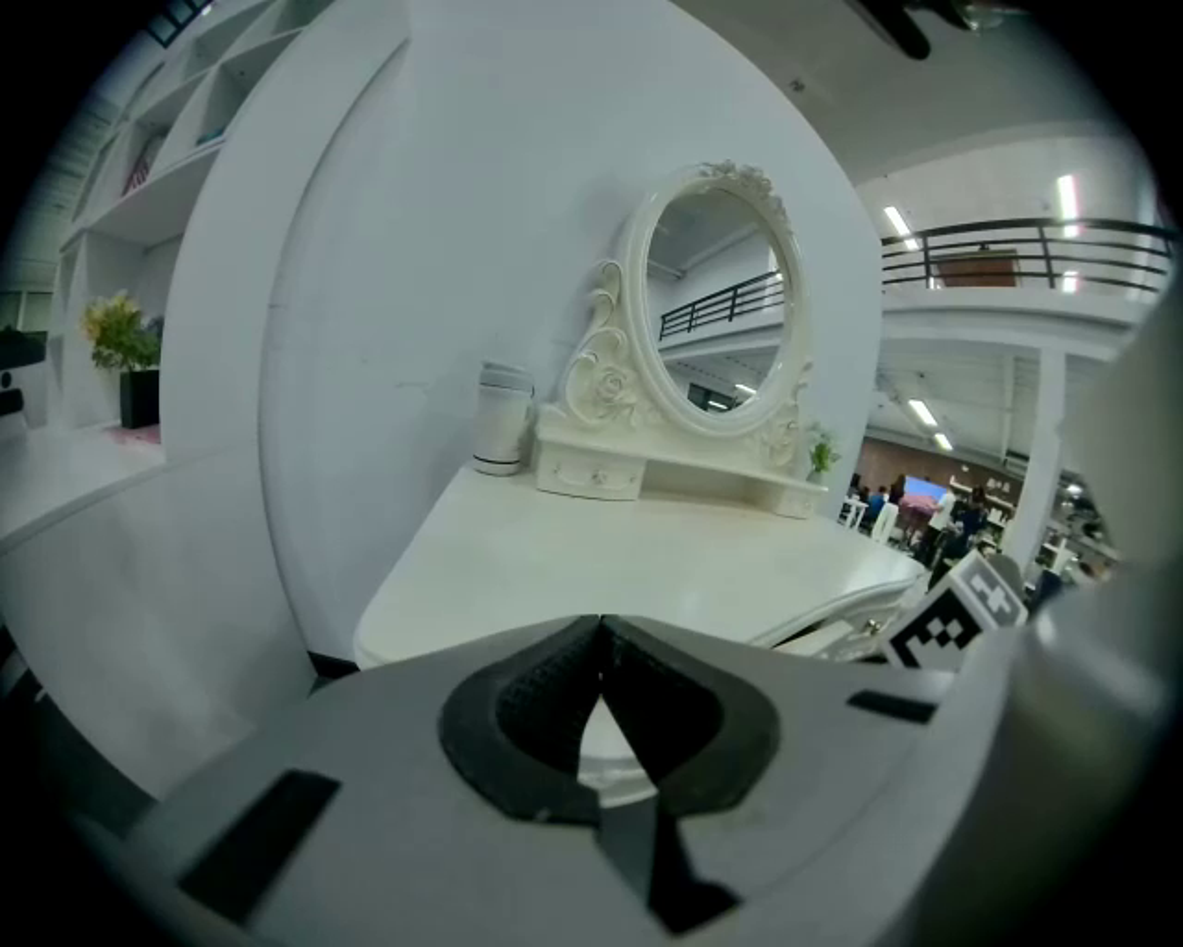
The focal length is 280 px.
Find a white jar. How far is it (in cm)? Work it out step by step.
Pixel: (501, 417)
Endpoints: (475, 417), (532, 422)
Apparent span = √((532 − 475)² + (422 − 417)²) = 57 px
True span ≈ 9.6 cm
Depth = focal length × true span ÷ apparent span = 280 × 9.6 ÷ 57 = 47.2 cm
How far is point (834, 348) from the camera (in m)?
0.677
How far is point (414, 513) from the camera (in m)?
0.517
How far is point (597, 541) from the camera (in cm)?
30.8
